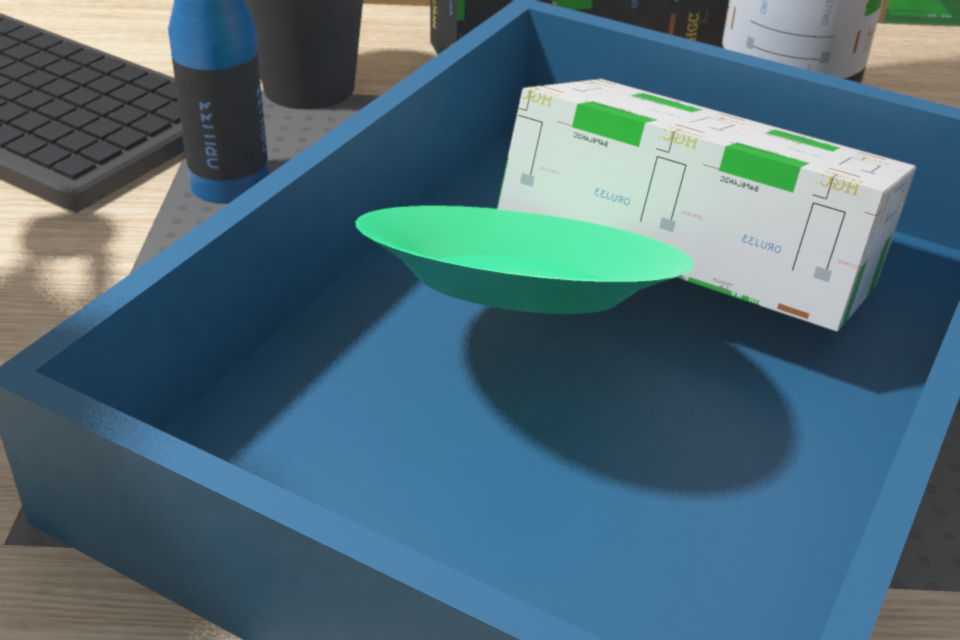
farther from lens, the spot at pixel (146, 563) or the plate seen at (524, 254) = The plate seen at (524, 254).
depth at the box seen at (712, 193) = 52.0 cm.
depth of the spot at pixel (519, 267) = 51.2 cm.
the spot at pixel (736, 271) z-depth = 52.3 cm.
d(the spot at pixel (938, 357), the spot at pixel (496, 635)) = 20.9 cm.
